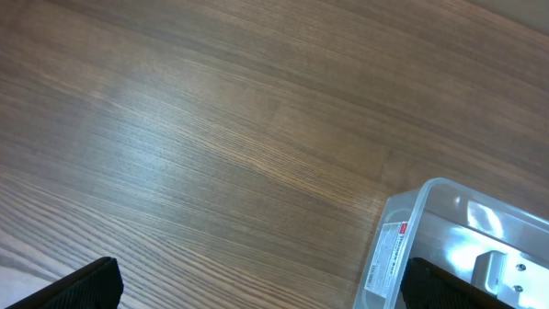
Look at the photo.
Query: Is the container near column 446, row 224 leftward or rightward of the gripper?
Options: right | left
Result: right
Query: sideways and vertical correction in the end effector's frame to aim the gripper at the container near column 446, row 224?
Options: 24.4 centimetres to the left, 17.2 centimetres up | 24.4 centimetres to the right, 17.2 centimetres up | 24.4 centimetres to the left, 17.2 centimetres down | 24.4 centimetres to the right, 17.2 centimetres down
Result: 24.4 centimetres to the right, 17.2 centimetres down
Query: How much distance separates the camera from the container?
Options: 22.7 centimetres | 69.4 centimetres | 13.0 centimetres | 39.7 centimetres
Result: 39.7 centimetres
